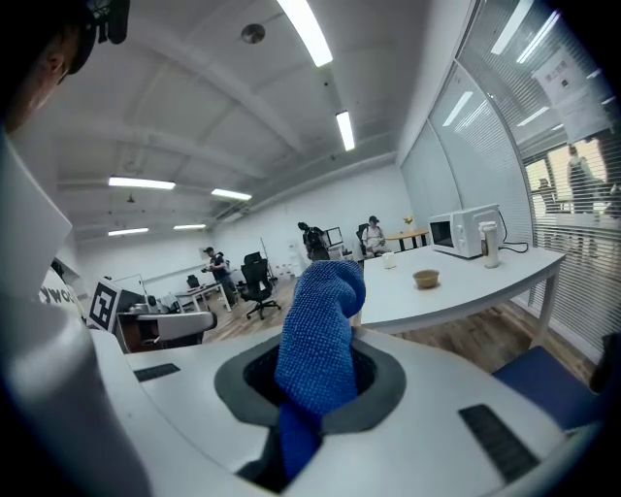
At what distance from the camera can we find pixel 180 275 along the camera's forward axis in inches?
180.81

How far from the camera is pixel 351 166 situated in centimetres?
373.7

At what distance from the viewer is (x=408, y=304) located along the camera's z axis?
0.463 meters

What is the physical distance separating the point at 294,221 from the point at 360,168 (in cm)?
267.6

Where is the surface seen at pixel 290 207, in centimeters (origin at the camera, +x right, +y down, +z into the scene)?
(-79.6, -143.3, 484.9)

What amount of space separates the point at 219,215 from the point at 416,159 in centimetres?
643.5

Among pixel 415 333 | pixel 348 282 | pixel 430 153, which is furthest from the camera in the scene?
pixel 430 153

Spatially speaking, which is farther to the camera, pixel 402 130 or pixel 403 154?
pixel 403 154

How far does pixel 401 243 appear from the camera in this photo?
8.128 ft

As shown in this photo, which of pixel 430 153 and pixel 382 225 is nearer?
pixel 430 153

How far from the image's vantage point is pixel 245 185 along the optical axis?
448.7cm

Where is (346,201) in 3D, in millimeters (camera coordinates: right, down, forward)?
(975, -1424, 4187)

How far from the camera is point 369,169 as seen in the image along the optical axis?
3.901 metres

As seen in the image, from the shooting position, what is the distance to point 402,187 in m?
3.585

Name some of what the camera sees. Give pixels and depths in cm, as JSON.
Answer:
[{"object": "small tan bowl", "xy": [425, 279], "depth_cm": 51.4}, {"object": "blue cloth", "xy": [315, 334], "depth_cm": 6.5}]

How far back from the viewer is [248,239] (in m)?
5.487

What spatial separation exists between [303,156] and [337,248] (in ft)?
9.425

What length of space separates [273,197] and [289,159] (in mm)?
1319
